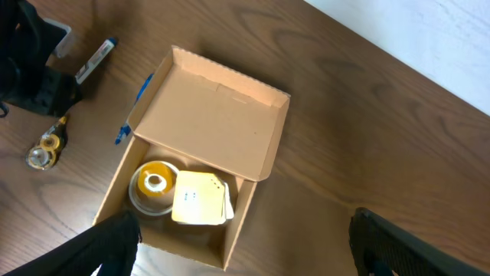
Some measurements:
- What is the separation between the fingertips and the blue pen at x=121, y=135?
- Approximately 40.4 centimetres.
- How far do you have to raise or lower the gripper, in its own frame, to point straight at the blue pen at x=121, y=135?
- Down by 10.7 centimetres.
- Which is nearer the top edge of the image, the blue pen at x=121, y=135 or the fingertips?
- The blue pen at x=121, y=135.
